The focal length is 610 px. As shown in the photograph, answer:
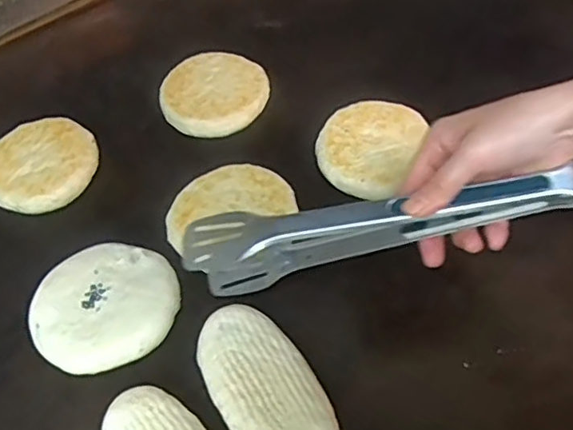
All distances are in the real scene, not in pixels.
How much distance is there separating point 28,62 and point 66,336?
39.3 centimetres

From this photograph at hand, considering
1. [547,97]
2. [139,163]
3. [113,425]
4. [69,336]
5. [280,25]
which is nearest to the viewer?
[547,97]

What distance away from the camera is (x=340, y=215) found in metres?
0.428

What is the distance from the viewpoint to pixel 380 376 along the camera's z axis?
45.3 centimetres

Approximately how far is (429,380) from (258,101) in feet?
1.042

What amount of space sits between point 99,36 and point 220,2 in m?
0.155

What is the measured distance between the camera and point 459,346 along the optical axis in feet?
1.546

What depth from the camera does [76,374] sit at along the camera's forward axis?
45.9cm

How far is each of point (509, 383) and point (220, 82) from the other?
393 millimetres

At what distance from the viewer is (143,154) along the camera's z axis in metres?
0.616

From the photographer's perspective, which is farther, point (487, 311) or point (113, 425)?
point (487, 311)

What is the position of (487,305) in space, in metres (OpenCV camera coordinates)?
(0.159, 0.072, 0.492)

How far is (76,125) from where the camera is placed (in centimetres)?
59.9

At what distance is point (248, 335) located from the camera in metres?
0.458

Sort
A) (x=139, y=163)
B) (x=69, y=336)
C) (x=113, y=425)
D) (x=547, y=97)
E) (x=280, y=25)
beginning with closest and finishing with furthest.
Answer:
(x=547, y=97) < (x=113, y=425) < (x=69, y=336) < (x=139, y=163) < (x=280, y=25)

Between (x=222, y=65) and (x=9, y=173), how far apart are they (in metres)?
0.244

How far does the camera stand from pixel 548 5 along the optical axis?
74.3 cm

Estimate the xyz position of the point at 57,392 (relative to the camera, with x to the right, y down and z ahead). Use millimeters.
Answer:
(-174, 135, 459)

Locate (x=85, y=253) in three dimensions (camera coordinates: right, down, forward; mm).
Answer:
(-170, 33, 509)

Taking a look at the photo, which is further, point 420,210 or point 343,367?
point 343,367

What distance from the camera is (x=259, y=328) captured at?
0.463m

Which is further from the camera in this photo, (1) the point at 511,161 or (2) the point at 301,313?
(2) the point at 301,313

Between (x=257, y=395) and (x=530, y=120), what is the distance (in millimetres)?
256
